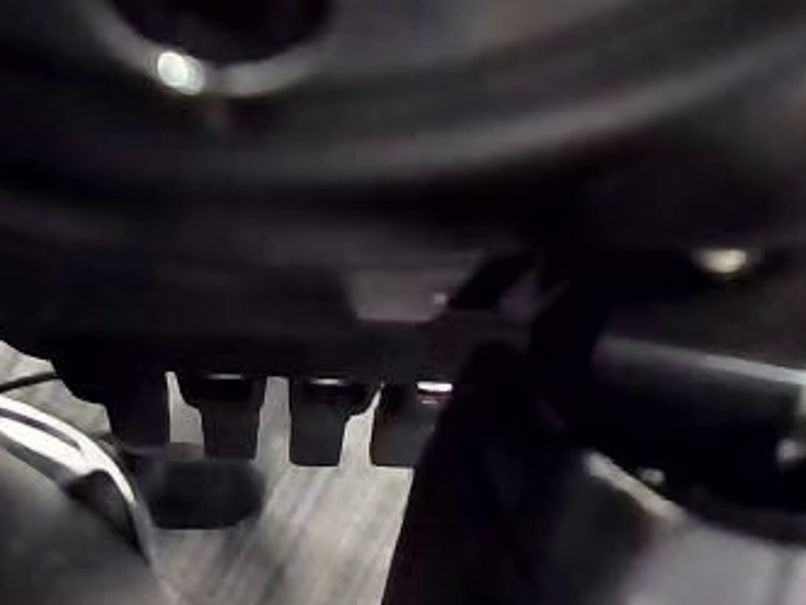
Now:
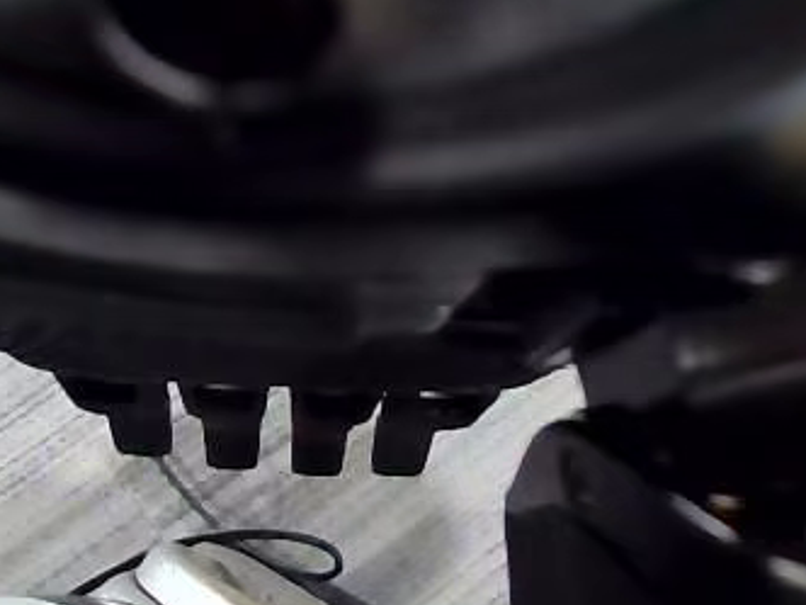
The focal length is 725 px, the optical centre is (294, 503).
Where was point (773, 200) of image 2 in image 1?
on the gripper
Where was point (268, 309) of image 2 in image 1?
on the gripper
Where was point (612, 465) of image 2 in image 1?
on the gripper
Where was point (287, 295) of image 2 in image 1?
on the gripper
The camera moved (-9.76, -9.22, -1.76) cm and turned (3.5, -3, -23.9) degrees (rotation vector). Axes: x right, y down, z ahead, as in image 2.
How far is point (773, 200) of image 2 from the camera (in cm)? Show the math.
Same point in image 1: it moves with the camera, so can't triangulate
Depth by eye ≈ 5.0 cm
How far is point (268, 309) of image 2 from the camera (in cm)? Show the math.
Same point in image 1: it moves with the camera, so can't triangulate
Depth by eye ≈ 6.2 cm
